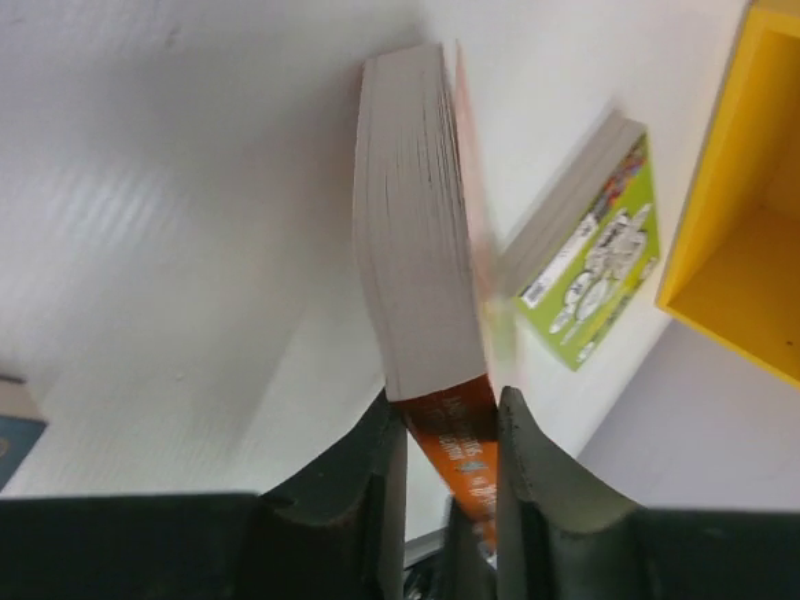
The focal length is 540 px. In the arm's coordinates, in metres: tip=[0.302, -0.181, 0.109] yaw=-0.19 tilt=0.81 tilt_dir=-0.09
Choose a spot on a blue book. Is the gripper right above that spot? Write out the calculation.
Blue book: at (22, 424)
Spot straight below the gripper: (261, 254)
Gap right in the picture: about -0.087 m
Gap up in the picture: about -0.002 m
Picture right, in the arm's axes = (cos(yaw), sin(yaw)) = (cos(-0.19), sin(-0.19)) = (0.982, -0.189)
Picture up, in the arm's axes = (-sin(yaw), cos(yaw)) = (0.189, 0.982)
Move = gap right * picture right + gap up * picture up = -0.087 * (0.982, -0.189) + (-0.002) * (0.189, 0.982) = (-0.086, 0.014) m
Target = tip + move = (0.302, -0.181) + (-0.086, 0.014) = (0.216, -0.167) m
Length of the move = sqrt((-0.086)^2 + 0.014^2) = 0.087 m
Lined up (within 0.02 m)? 0.087 >= 0.02, so no
